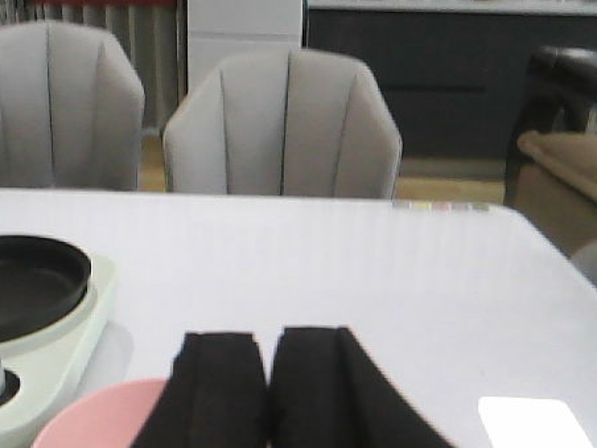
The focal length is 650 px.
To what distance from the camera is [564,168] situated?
62.08 inches

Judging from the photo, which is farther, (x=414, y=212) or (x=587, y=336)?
(x=414, y=212)

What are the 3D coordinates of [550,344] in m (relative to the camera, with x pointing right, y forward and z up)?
(0.227, 0.618, -0.109)

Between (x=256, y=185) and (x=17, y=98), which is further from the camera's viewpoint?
(x=17, y=98)

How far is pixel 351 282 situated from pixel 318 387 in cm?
61.4

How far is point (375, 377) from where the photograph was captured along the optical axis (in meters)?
0.095

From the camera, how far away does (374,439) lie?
0.079 metres

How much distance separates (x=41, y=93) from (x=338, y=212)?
1183mm

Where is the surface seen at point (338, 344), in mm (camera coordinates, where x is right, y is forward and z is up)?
(6, 107, -20)

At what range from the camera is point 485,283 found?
725mm

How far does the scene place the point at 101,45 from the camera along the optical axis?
1745mm

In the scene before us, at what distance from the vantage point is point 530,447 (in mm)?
486

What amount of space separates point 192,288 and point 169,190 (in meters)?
0.683

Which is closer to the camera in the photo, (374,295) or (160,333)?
(160,333)

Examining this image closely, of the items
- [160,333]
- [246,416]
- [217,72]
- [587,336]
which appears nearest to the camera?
[246,416]

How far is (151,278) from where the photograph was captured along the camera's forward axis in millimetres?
683

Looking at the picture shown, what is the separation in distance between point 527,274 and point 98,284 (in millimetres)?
473

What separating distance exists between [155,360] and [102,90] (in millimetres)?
1337

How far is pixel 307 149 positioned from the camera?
54.52 inches

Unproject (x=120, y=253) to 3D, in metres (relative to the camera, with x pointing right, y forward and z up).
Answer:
(-0.205, 0.739, -0.034)

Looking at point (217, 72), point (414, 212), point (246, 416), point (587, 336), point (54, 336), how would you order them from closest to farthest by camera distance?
1. point (246, 416)
2. point (54, 336)
3. point (587, 336)
4. point (414, 212)
5. point (217, 72)

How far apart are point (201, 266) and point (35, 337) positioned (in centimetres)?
27.6

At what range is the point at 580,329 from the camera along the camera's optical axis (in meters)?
0.644
